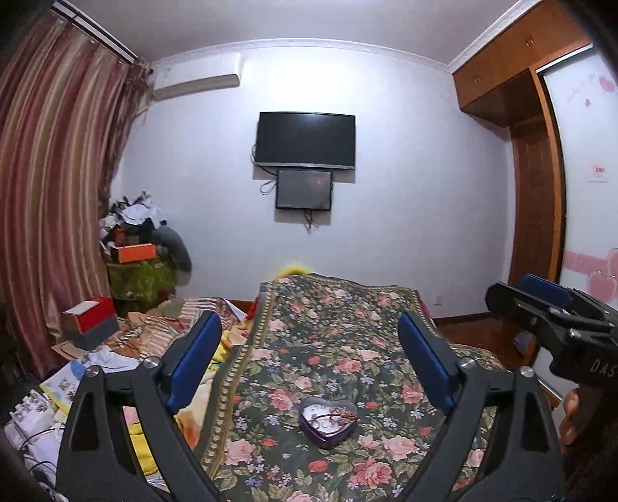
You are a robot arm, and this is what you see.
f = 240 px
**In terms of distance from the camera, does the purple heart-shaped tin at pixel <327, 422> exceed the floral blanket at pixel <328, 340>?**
No

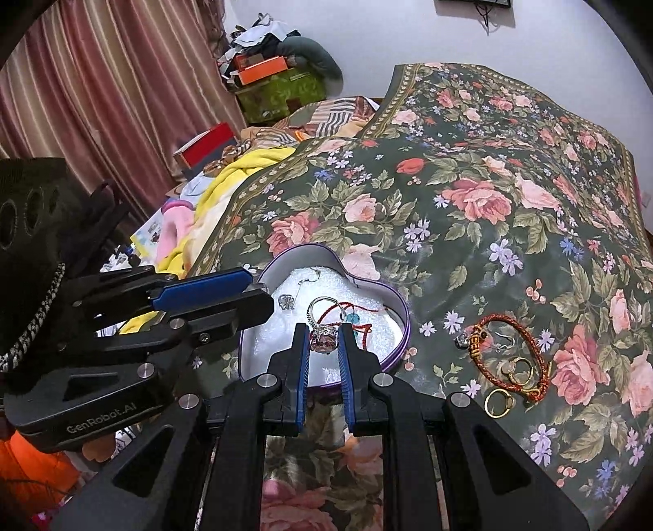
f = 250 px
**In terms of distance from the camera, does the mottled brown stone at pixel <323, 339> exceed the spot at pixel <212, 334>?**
Yes

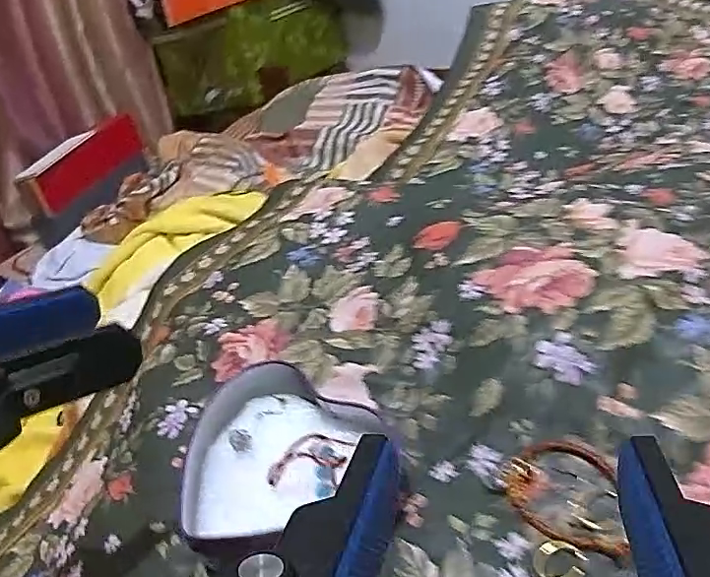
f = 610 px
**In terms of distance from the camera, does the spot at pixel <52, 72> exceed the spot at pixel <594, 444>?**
Yes

